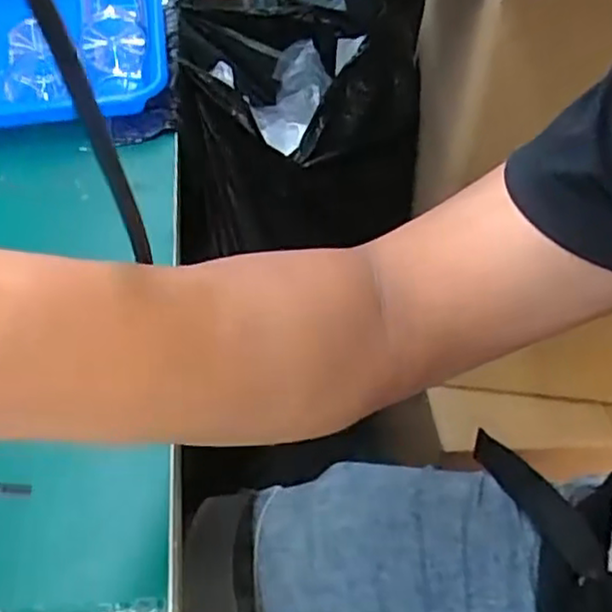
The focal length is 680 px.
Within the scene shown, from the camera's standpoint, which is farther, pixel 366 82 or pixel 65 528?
pixel 366 82

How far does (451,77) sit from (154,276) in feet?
1.411

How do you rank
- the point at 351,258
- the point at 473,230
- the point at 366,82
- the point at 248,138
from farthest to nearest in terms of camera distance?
1. the point at 366,82
2. the point at 248,138
3. the point at 351,258
4. the point at 473,230

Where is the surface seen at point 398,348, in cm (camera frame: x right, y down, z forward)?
(3.9, 1.7, 30.4)

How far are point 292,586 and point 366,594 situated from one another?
0.056 meters

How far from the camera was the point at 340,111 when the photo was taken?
66.8 centimetres

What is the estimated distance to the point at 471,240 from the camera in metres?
0.285

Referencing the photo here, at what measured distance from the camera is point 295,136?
27.05 inches

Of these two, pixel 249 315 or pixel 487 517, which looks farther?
pixel 487 517

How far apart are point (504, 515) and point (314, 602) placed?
0.146 metres

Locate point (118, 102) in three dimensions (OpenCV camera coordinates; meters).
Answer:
(-0.138, -0.150, 0.477)

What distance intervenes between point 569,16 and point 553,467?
45.7 centimetres

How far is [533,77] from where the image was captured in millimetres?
417

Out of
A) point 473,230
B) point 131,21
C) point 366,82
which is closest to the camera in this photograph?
point 473,230

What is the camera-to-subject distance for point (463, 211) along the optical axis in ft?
0.963

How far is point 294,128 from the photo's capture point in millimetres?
701

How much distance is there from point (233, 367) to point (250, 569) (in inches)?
13.86

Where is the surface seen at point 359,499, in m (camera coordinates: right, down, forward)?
(0.038, 0.143, 0.543)

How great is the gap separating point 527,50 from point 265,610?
424 millimetres

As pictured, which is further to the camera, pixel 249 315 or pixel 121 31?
pixel 121 31

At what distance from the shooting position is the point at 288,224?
0.705 m

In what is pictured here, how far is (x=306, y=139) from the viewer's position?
2.158 ft

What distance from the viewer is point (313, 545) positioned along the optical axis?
0.527 meters
